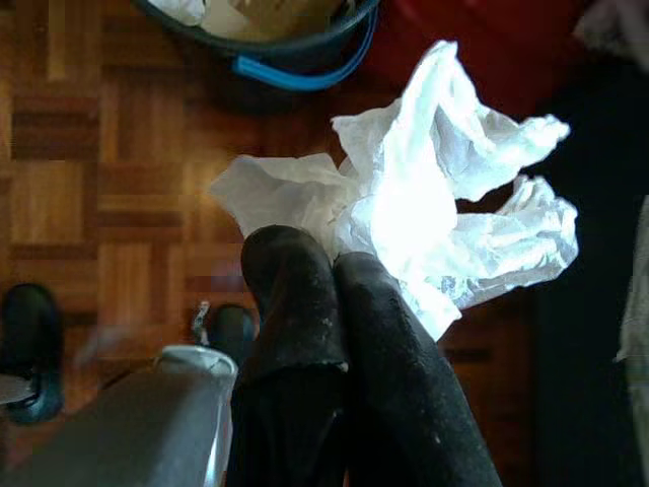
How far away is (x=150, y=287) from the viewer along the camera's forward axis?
2.147 feet

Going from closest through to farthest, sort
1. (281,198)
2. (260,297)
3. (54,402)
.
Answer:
(260,297) < (281,198) < (54,402)

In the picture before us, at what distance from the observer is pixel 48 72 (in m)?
0.638

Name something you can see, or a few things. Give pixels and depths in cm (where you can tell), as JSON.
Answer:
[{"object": "crumpled white tissue", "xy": [425, 203]}, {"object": "bin", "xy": [294, 46]}, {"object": "wooden floor", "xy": [91, 182], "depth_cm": 64.7}]

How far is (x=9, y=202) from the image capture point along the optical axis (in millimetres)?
639

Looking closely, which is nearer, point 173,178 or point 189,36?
point 189,36

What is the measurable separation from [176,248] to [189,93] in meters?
0.246

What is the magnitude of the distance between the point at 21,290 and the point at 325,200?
69.4 centimetres

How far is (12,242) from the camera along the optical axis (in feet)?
2.092

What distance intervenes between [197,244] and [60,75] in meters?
0.336

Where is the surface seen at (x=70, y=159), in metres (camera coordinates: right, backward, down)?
(-0.400, -0.644, -0.124)

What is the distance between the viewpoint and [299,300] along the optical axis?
6.5 centimetres

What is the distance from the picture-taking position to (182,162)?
653 mm

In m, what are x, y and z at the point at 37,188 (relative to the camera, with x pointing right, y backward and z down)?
(-0.451, -0.641, -0.079)

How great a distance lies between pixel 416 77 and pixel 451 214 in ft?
0.140

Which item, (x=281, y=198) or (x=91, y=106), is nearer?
(x=281, y=198)

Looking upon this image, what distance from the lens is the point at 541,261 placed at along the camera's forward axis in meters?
0.132

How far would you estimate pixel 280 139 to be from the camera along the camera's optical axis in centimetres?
66.7
